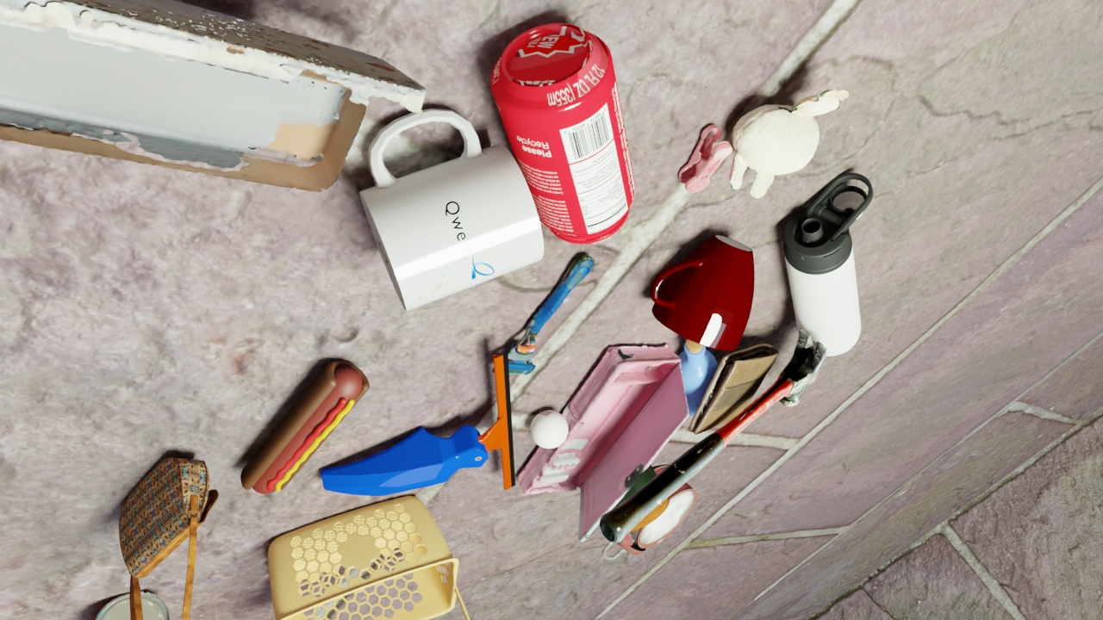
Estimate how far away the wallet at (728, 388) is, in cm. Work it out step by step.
Edges: (758, 344), (706, 431)
Real size parallel to the image plane ≈ 11.3 cm
Size in pixels = √((758 − 706)² + (431 − 344)²) = 101 px
Focal length ≈ 790 px
Distance from the camera = focal length × real size / size in pixels = 790 × 11.3 / 101 = 88.4 cm
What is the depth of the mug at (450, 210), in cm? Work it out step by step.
Edges: (411, 113), (477, 285)
Real size parallel to the image plane ≈ 12.1 cm
Size in pixels = √((477 − 411)² + (285 − 113)²) = 184 px
Distance from the camera = focal length × real size / size in pixels = 790 × 12.1 / 184 = 52.0 cm
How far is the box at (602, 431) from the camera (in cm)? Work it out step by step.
Edges: (667, 344), (550, 491)
Real size parallel to the image plane ≈ 20.4 cm
Size in pixels = √((667 − 550)² + (491 − 344)²) = 188 px
Distance from the camera = focal length × real size / size in pixels = 790 × 20.4 / 188 = 85.7 cm
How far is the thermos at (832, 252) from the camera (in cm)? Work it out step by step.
Edges: (843, 171), (827, 356)
Real size parallel to the image plane ≈ 19.5 cm
Size in pixels = √((843 − 827)² + (356 − 171)²) = 186 px
Distance from the camera = focal length × real size / size in pixels = 790 × 19.5 / 186 = 82.8 cm
